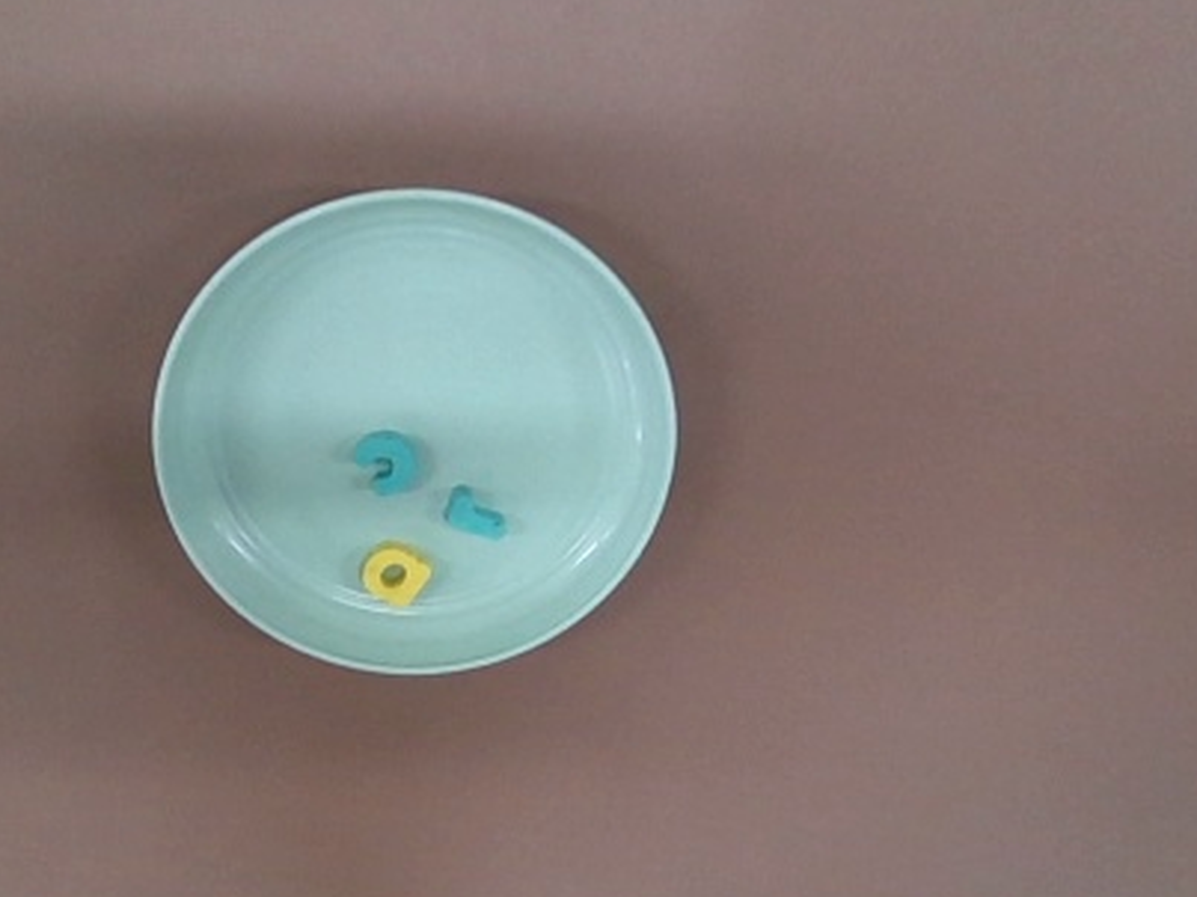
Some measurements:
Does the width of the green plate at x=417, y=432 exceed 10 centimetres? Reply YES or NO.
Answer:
YES.
